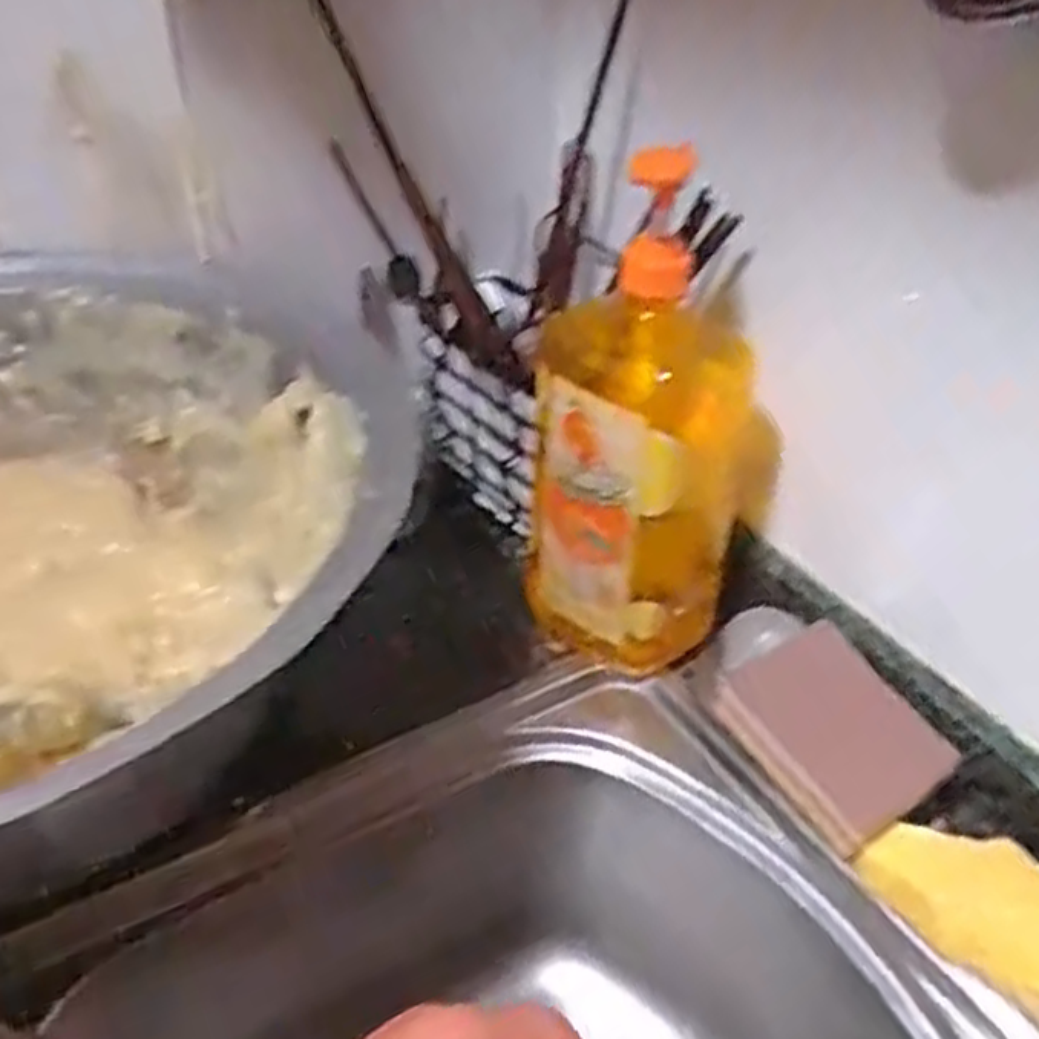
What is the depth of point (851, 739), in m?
0.516
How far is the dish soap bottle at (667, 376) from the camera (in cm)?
57.1
